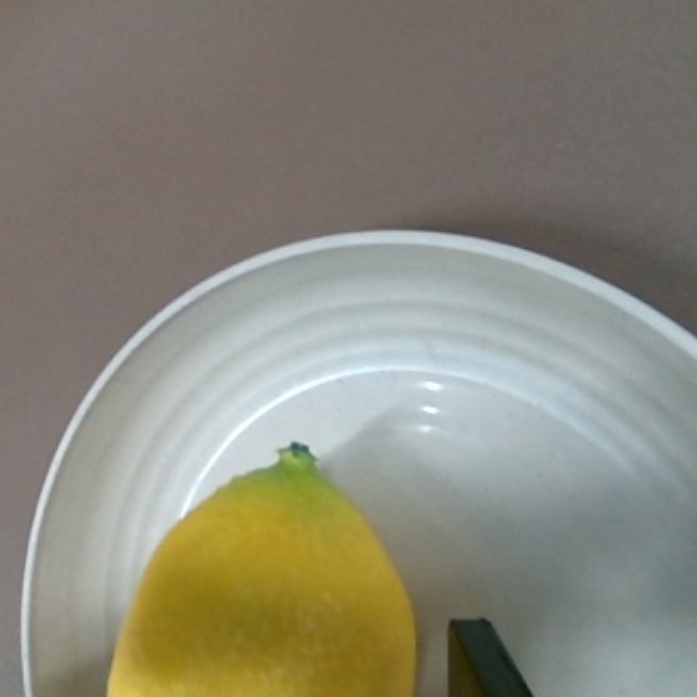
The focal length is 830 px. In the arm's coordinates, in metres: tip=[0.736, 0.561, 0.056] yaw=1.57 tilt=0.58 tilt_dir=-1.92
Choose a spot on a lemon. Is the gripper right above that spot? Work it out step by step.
Lemon: pixel (261, 691)
Spot straight below the gripper: (208, 634)
Offset right in the image ≈ 0.018 m
Offset up in the image ≈ -0.006 m
Image right, in the arm's axes = (cos(yaw), sin(yaw)) = (cos(1.57), sin(1.57)) = (0.001, 1.000)
Image up, in the arm's axes = (-sin(yaw), cos(yaw)) = (-1.000, 0.001)
Move = offset right × image right + offset up × image up = 0.018 × (0.001, 1.000) + (-0.006) × (-1.000, 0.001) = (0.006, 0.018) m
New position = tip + move = (0.736, 0.561) + (0.006, 0.018) = (0.742, 0.579) m
Length of the move = √(0.006² + 0.018²) = 0.019 m
Lined up (within 0.02 m)? 0.019 < 0.02, so yes
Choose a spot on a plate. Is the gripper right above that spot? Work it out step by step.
Plate: pixel (568, 474)
Spot straight below the gripper: (208, 634)
Offset right in the image ≈ 0.061 m
Offset up in the image ≈ 0.030 m
Image right, in the arm's axes = (cos(yaw), sin(yaw)) = (cos(1.57), sin(1.57)) = (0.001, 1.000)
Image up, in the arm's axes = (-sin(yaw), cos(yaw)) = (-1.000, 0.001)
Move = offset right × image right + offset up × image up = 0.061 × (0.001, 1.000) + 0.030 × (-1.000, 0.001) = (-0.030, 0.061) m
New position = tip + move = (0.736, 0.561) + (-0.030, 0.061) = (0.706, 0.622) m
Length of the move = √((-0.030)² + 0.061²) = 0.068 m
Lined up (within 0.02 m)? 0.068 ≥ 0.02, so no
